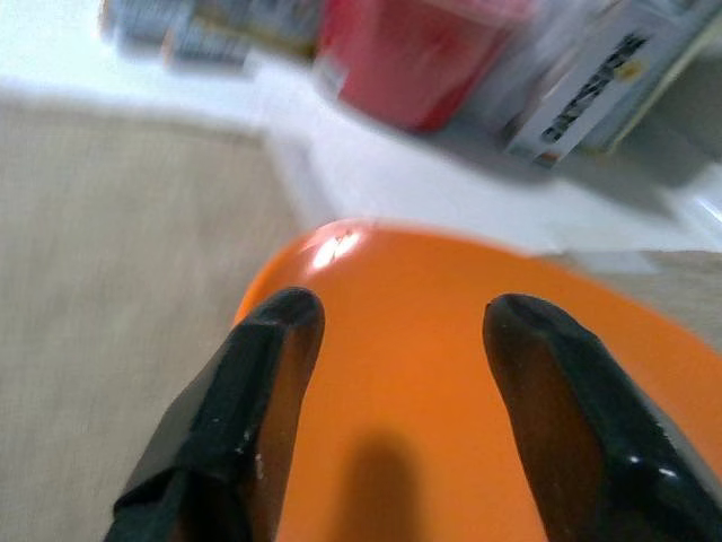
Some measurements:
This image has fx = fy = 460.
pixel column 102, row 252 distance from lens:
17 cm
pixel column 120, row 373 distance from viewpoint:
14 cm
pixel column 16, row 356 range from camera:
13 cm
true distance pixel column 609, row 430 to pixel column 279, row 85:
31 cm
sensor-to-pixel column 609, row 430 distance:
6 cm
